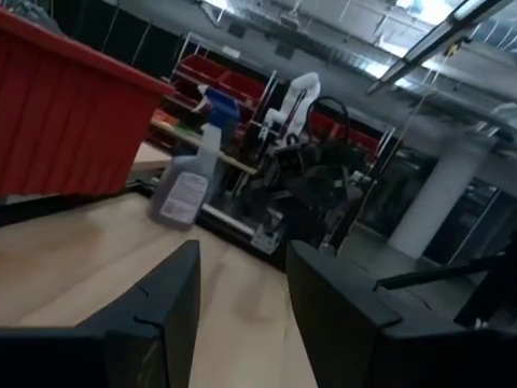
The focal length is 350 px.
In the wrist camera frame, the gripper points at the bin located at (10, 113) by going up.
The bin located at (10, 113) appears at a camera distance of 14.8 in.
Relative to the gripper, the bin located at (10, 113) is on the left.
